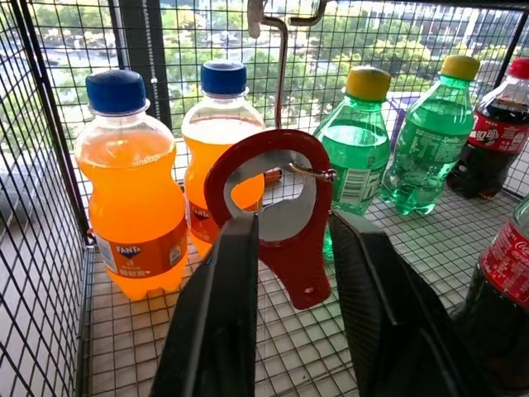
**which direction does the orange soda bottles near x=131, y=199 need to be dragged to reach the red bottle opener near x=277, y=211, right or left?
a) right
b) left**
a

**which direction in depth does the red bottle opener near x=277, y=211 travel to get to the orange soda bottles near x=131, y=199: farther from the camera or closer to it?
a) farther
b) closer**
a

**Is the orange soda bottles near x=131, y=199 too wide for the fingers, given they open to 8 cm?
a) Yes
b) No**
b

